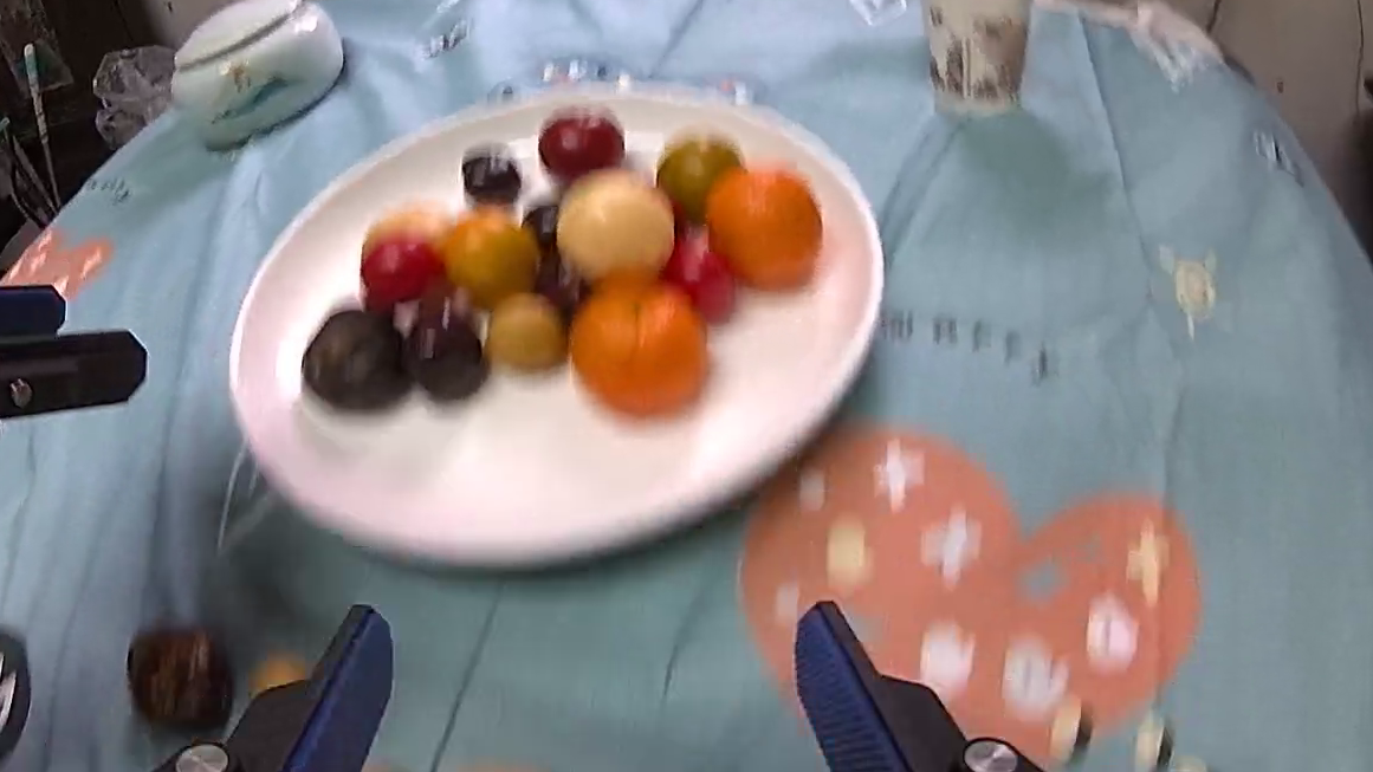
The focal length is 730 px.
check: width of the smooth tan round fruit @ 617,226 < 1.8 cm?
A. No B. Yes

A. No

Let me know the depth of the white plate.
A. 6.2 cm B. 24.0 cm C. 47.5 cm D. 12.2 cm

B. 24.0 cm

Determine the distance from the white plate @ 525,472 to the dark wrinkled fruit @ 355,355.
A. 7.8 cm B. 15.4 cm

A. 7.8 cm

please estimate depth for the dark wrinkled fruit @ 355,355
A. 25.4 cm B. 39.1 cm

A. 25.4 cm

